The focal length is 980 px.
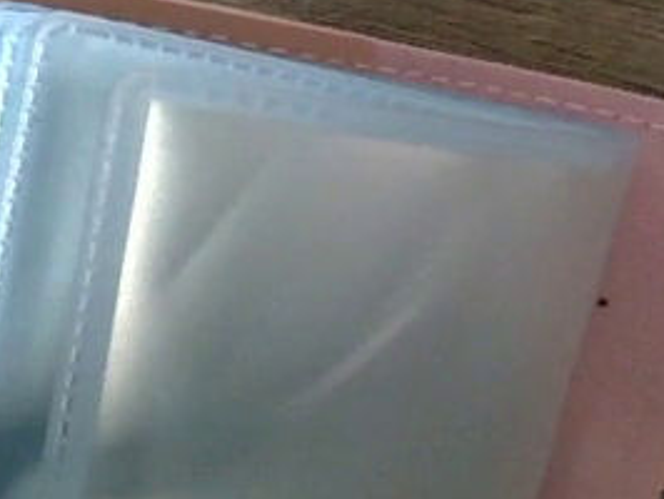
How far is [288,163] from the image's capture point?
0.08 m

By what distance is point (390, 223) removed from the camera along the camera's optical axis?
0.09 metres

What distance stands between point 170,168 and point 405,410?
3.3 centimetres

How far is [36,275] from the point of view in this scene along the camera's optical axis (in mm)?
85

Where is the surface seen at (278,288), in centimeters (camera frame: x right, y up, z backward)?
(-0.5, -0.3, -8.7)

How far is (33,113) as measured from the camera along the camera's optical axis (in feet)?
0.26

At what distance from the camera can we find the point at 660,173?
94 millimetres

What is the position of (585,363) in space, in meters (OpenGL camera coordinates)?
(0.025, -0.011, -0.100)

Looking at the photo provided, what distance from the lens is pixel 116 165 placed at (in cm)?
8.2

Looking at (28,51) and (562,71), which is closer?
(28,51)

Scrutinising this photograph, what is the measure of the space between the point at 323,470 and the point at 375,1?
59 millimetres

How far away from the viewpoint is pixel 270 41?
9.0 centimetres

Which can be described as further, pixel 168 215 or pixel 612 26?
pixel 612 26

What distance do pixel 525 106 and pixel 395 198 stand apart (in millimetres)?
15

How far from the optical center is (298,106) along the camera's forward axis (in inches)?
3.27

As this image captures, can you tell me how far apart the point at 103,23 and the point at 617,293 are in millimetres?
55

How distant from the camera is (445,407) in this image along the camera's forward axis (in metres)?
0.10

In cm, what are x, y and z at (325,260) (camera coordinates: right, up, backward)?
(-0.1, -0.1, -8.7)

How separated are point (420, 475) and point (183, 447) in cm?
2.4

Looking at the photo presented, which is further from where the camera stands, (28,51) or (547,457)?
(547,457)

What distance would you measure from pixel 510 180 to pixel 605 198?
1.1 cm
